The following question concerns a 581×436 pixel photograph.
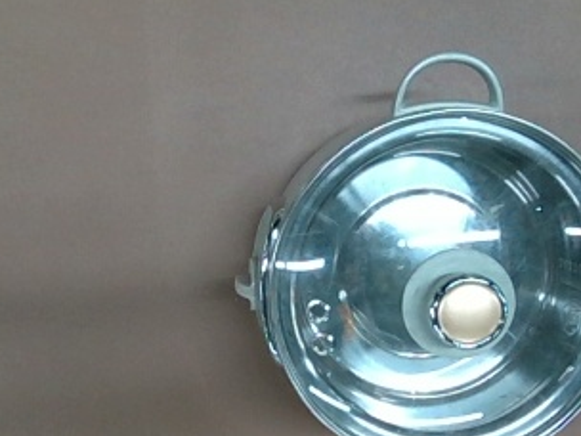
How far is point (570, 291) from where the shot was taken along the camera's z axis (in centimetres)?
53.3

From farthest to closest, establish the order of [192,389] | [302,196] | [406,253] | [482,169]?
[192,389], [406,253], [482,169], [302,196]

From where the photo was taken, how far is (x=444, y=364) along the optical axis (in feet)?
1.838

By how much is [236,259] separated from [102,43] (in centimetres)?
20.1

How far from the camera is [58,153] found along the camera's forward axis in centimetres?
60.7

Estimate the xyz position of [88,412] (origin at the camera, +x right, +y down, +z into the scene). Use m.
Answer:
(-0.174, 0.167, 0.619)

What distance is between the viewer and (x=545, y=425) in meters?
0.501

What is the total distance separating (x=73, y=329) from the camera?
61.5 centimetres

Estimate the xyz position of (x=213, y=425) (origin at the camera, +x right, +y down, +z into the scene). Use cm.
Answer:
(-6.7, 17.9, 62.2)

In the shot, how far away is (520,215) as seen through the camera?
56.1cm

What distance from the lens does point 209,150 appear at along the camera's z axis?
1.995ft

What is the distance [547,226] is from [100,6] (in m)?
0.382

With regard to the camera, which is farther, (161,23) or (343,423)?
(161,23)

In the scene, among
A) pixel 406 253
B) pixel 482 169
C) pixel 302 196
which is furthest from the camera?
pixel 406 253

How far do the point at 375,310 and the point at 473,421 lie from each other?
0.108 metres

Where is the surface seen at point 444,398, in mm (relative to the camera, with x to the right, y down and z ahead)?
(115, 136, 545)

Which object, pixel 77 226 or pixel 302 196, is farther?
pixel 77 226

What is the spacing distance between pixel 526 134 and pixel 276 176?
20.4cm

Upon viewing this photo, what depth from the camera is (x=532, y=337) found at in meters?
0.558

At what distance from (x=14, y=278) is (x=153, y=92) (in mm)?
192

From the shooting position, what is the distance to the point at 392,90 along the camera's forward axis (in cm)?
60.8

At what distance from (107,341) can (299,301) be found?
0.198m
